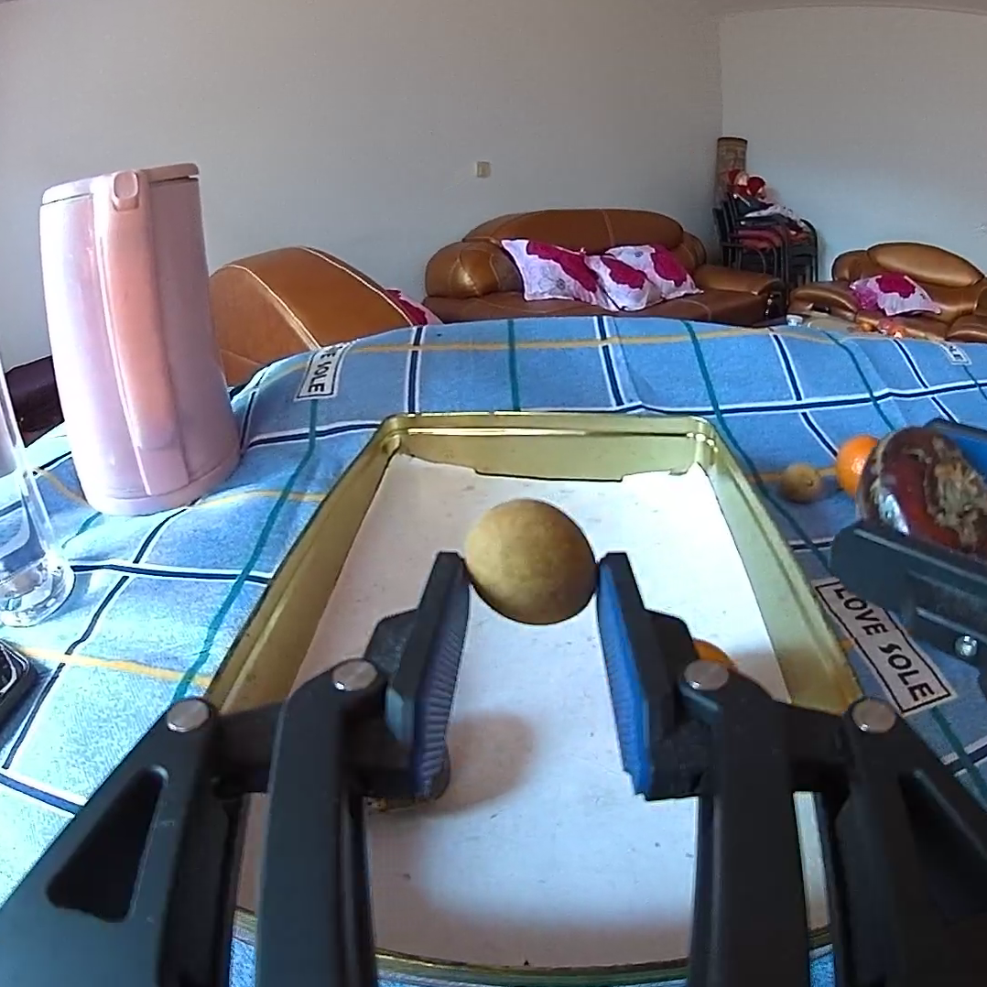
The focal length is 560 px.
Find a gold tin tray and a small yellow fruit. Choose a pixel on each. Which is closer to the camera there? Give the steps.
Gold tin tray: pixel (493, 444), depth: about 33.7 cm
Small yellow fruit: pixel (529, 560), depth: about 10.9 cm
Comparison: 10.9 < 33.7
Closer to the camera: small yellow fruit
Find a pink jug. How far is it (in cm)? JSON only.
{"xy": [123, 254], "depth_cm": 21.9}
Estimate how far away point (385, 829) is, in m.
0.137
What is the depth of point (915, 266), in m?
2.985
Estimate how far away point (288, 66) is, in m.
1.911
